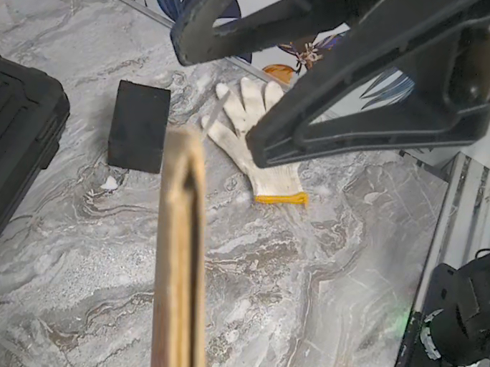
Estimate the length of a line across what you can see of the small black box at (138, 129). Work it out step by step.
Physical span ≈ 11.3 cm
Edges: (132, 169), (145, 86)
Apparent span = √((145 − 132)² + (169 − 86)²) = 84 px
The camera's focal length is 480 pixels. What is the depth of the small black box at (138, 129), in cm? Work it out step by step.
Distance from the camera = focal length × physical span ÷ apparent span = 480 × 11.3 ÷ 84 = 64.6 cm
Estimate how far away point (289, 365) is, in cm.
53.5
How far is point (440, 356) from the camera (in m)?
0.54
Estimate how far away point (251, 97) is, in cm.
72.1
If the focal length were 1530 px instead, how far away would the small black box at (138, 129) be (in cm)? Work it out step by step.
Distance from the camera = focal length × physical span ÷ apparent span = 1530 × 11.3 ÷ 84 = 205.8 cm
